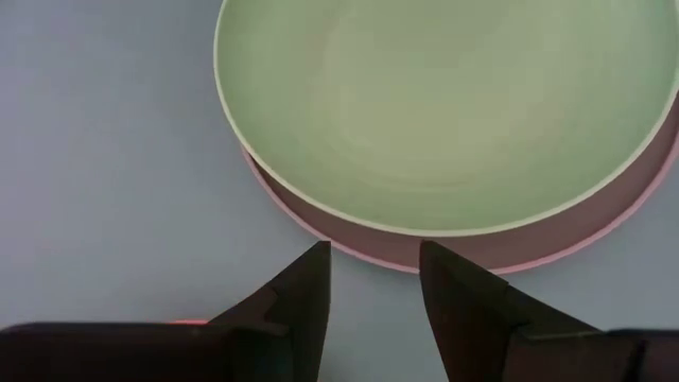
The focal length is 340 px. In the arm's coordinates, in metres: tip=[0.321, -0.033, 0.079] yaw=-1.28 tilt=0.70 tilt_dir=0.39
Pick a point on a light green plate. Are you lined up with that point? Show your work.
Light green plate: at (441, 116)
Where the gripper would land if it went straight down: (375, 282)
Gap right in the picture ≈ 0.043 m
Gap up in the picture ≈ 0.094 m
Picture right, in the arm's axes = (cos(yaw), sin(yaw)) = (cos(-1.28), sin(-1.28)) = (0.287, -0.958)
Picture up, in the arm's axes = (-sin(yaw), cos(yaw)) = (0.958, 0.287)
Move = gap right × picture right + gap up × picture up = 0.043 × (0.287, -0.958) + 0.094 × (0.958, 0.287) = (0.102, -0.014) m
Goal = tip + move = (0.321, -0.033) + (0.102, -0.014) = (0.423, -0.047) m
Length of the move = √(0.102² + (-0.014)²) = 0.103 m
Lined up (within 0.02 m)? 0.103 ≥ 0.02, so no
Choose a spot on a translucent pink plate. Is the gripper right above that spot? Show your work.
Translucent pink plate: at (517, 249)
Where the gripper would land if it went straight down: (375, 282)
Gap right in the picture ≈ 0.070 m
Gap up in the picture ≈ 0.012 m
Picture right, in the arm's axes = (cos(yaw), sin(yaw)) = (cos(-1.28), sin(-1.28)) = (0.287, -0.958)
Picture up, in the arm's axes = (-sin(yaw), cos(yaw)) = (0.958, 0.287)
Move = gap right × picture right + gap up × picture up = 0.070 × (0.287, -0.958) + 0.012 × (0.958, 0.287) = (0.032, -0.064) m
Goal = tip + move = (0.321, -0.033) + (0.032, -0.064) = (0.353, -0.097) m
Length of the move = √(0.032² + (-0.064)²) = 0.072 m
Lined up (within 0.02 m)? 0.072 ≥ 0.02, so no
